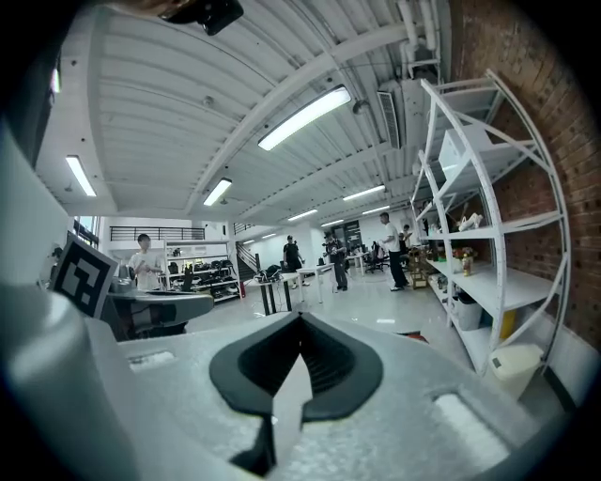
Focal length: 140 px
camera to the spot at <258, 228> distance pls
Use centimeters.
483.2
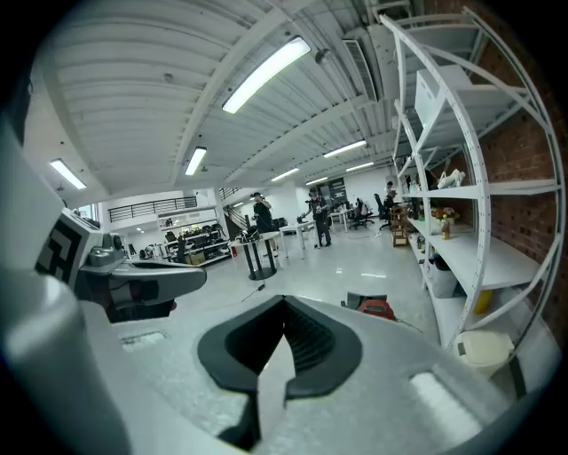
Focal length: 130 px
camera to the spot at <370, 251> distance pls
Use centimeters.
241.7
